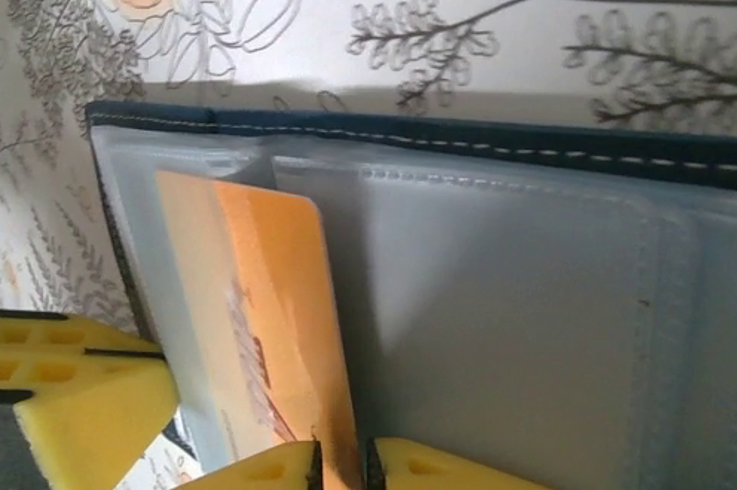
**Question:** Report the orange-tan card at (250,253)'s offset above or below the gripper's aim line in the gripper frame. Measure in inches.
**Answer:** 1.2 inches up

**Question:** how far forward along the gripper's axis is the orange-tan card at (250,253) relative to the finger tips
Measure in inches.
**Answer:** 0.6 inches

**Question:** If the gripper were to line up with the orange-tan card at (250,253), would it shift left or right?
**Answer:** left

